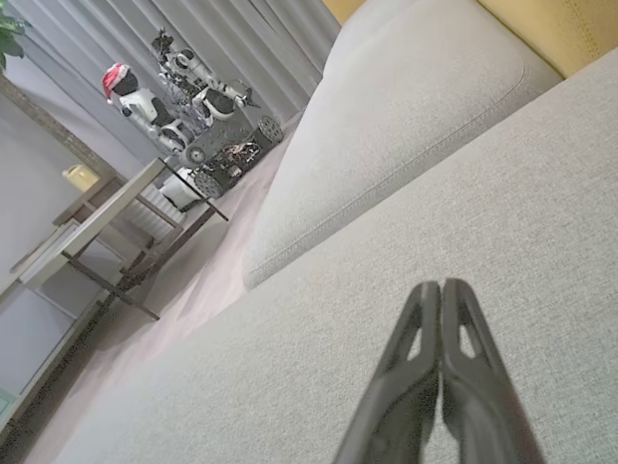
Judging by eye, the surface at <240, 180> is 140 inches from the camera.
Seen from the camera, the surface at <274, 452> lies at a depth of 12 inches.
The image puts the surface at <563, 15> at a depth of 20 inches.
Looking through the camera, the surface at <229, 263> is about 87 inches away.
